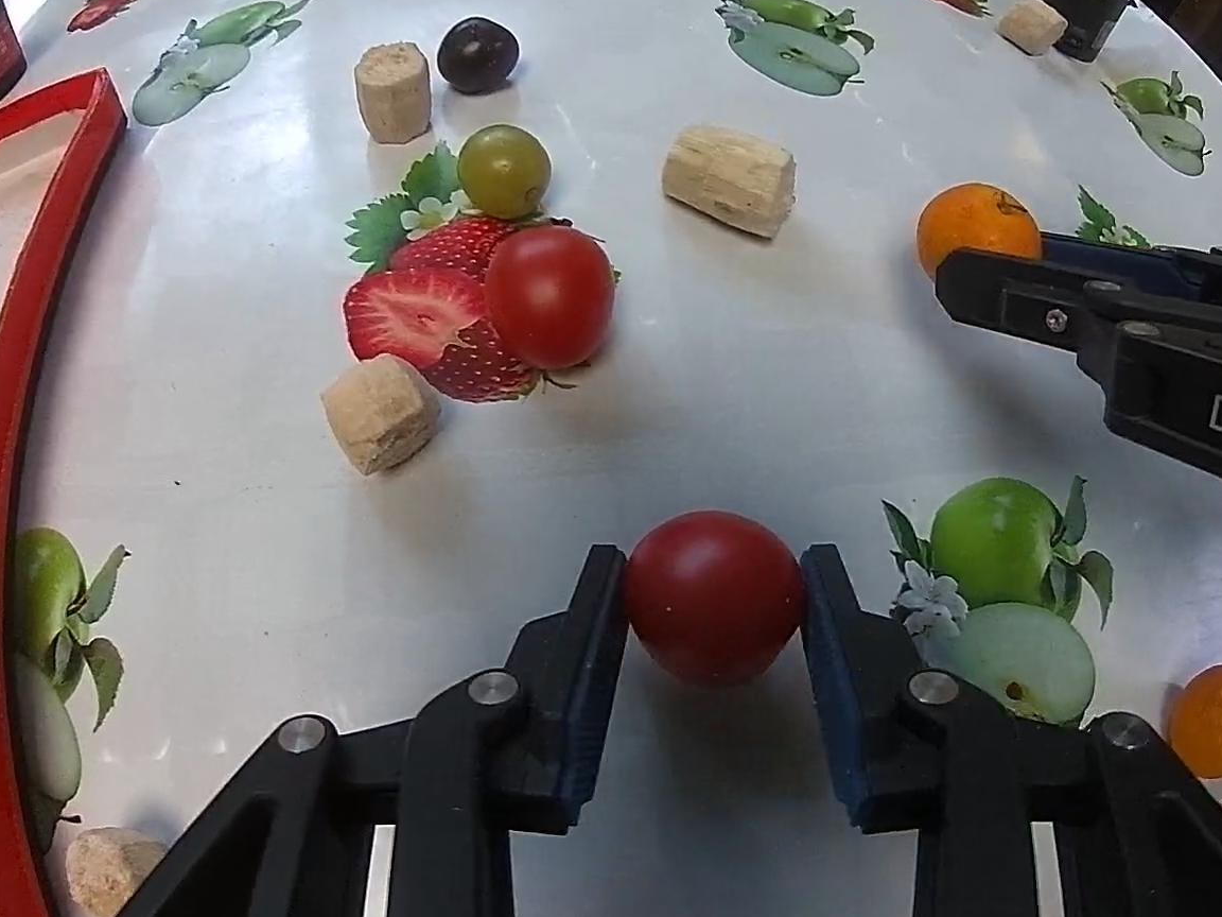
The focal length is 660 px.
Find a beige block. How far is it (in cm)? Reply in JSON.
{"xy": [381, 411], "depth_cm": 12.1}
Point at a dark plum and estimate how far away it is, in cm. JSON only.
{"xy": [481, 51], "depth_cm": 18.9}
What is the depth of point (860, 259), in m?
0.20
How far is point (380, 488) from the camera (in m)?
0.14
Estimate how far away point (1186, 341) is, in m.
0.09
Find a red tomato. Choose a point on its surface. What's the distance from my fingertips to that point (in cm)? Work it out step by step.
Where the fingertips would meet: at (709, 566), depth ≈ 13.1 cm
Red tomato: at (711, 583), depth ≈ 10.6 cm
Ahead = object depth - fingertip depth = 10.6 - 13.1 = -2.5 cm
Right of the fingertips ≈ 0.0 cm
Down from the fingertips ≈ -0.4 cm
Distance = √(ahead² + right² + down²) = √((-2.5)² + 0.0² + (-0.4)²) = 2.5 cm
